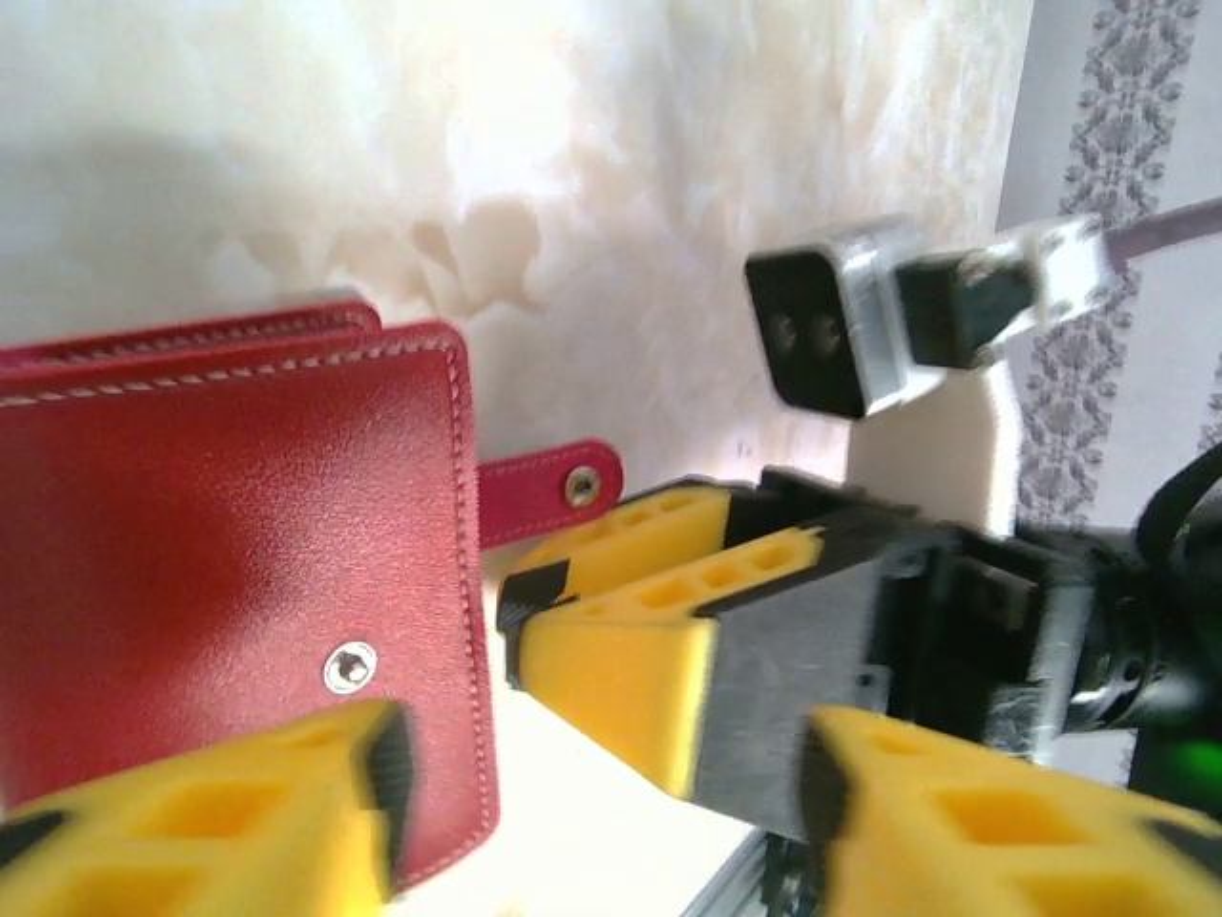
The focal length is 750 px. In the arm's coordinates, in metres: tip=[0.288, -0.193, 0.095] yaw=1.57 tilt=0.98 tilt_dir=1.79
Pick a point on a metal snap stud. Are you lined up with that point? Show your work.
Metal snap stud: pixel (350, 667)
Where the gripper would land if lowered straight down: (347, 626)
Error right in the picture ≈ -0.001 m
Error up in the picture ≈ -0.007 m
Picture right, in the arm's axes = (cos(yaw), sin(yaw)) = (cos(1.57), sin(1.57)) = (0.001, 1.000)
Picture up, in the arm's axes = (-sin(yaw), cos(yaw)) = (-1.000, 0.001)
Move = error right × picture right + error up × picture up = -0.001 × (0.001, 1.000) + (-0.007) × (-1.000, 0.001) = (0.007, -0.001) m
New position = tip + move = (0.288, -0.193) + (0.007, -0.001) = (0.295, -0.194) m
Distance to move = √(0.007² + (-0.001)²) = 0.007 m
Lined up (within 0.02 m)? 0.007 < 0.02, so yes
